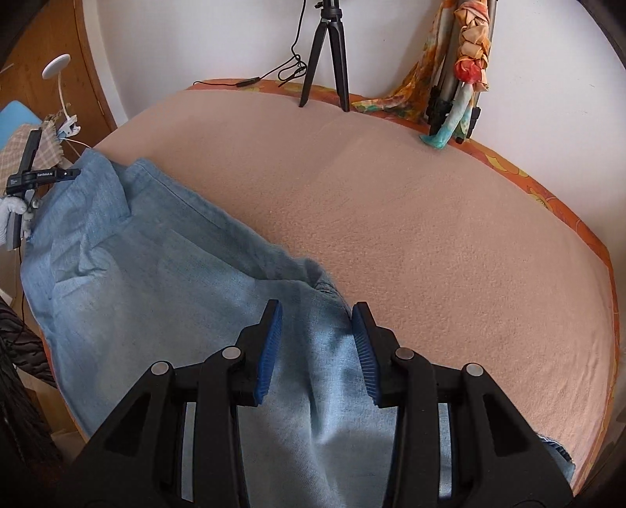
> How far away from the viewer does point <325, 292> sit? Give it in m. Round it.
Estimated at 0.14 meters.
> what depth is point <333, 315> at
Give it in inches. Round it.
Maybe 5 inches.
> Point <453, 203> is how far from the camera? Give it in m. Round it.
The depth is 0.23 meters.
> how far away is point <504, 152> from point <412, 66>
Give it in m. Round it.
Estimated: 0.22 meters.
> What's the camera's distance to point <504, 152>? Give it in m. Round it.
It's 0.30 meters away.
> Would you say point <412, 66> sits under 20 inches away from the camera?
yes
